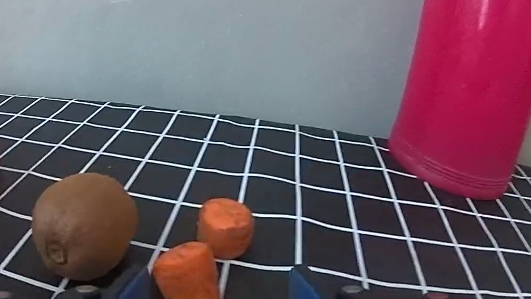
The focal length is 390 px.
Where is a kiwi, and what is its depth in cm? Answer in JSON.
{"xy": [85, 216], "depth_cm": 17.2}
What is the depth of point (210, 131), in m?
0.370
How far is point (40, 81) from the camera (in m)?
0.454
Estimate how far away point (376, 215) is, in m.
0.272
